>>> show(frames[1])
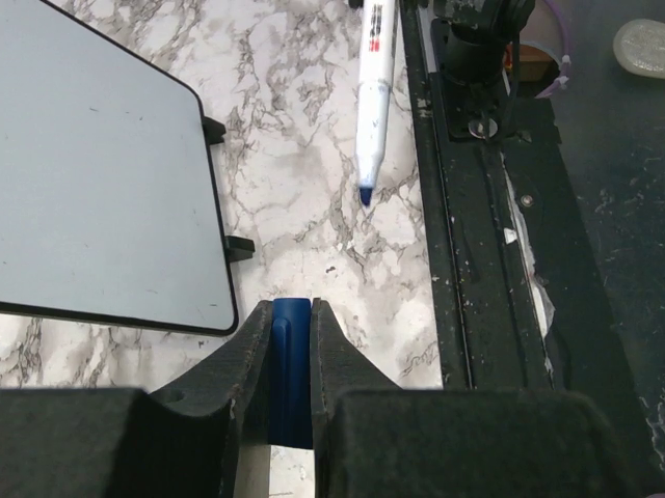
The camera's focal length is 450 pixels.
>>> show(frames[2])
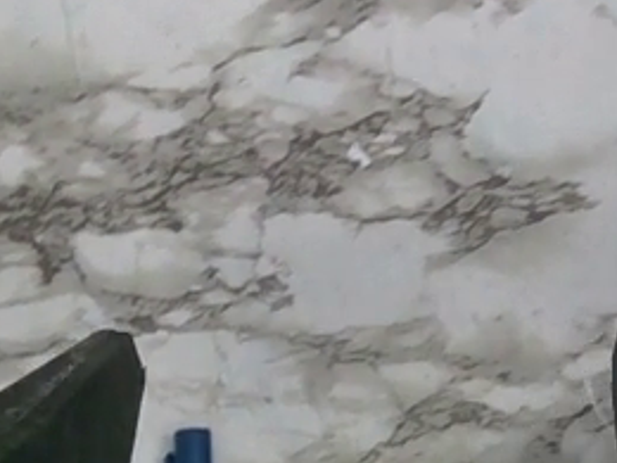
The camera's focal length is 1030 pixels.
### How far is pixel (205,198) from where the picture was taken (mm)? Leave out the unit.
338

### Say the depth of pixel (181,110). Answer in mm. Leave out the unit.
345

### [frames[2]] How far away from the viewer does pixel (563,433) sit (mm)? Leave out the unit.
344

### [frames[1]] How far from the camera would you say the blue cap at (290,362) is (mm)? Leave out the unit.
121

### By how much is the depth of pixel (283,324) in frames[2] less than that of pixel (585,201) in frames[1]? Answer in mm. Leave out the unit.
110

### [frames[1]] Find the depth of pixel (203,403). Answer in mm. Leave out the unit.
68

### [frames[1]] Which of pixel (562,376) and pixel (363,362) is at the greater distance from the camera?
pixel (562,376)

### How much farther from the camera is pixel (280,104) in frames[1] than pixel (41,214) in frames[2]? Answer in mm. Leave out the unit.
212

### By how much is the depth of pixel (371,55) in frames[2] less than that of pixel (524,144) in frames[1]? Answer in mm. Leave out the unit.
108

